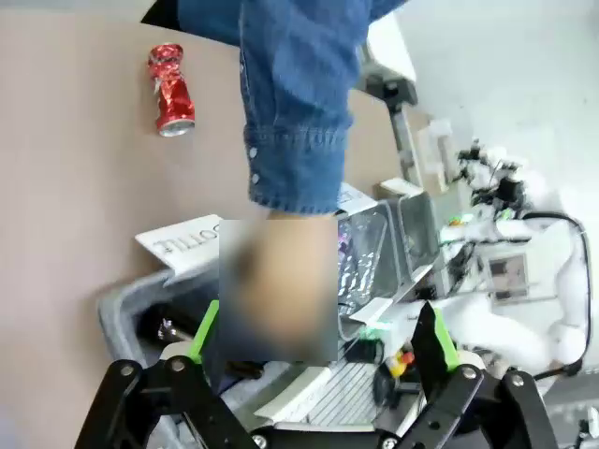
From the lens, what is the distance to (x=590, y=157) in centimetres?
230.1

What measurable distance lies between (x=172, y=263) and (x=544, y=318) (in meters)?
3.464

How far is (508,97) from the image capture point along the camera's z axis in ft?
9.065

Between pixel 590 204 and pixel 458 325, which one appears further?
pixel 590 204

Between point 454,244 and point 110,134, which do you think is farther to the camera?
point 454,244

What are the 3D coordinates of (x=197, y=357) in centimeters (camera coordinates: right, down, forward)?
(-3.3, 4.2, 10.2)

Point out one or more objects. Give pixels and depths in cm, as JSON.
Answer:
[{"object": "red can", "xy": [170, 89], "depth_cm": 41.0}]

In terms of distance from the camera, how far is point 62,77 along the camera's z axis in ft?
1.055

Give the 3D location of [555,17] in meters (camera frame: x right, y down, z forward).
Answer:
(2.462, -2.044, 2.097)

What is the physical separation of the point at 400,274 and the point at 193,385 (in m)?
0.785

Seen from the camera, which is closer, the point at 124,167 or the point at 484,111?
the point at 124,167

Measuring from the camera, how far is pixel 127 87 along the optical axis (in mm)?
399

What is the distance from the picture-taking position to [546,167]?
2.626m

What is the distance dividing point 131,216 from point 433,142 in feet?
7.417

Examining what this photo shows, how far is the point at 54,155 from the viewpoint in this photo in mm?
316

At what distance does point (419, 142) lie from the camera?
2.022 m

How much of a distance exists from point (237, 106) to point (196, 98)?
0.293ft

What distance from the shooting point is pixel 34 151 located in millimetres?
295
